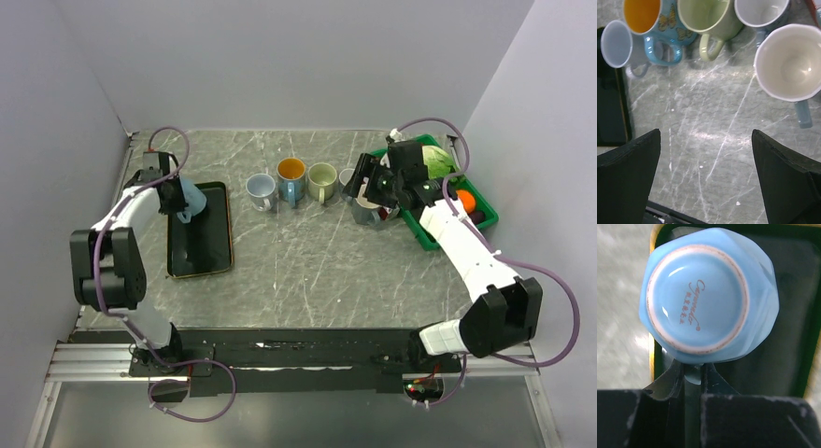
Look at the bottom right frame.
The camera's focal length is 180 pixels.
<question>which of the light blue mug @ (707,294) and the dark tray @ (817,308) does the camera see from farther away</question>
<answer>dark tray</answer>
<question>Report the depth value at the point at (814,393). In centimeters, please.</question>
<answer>24.0</answer>
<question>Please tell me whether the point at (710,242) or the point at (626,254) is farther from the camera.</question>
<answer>point at (626,254)</answer>
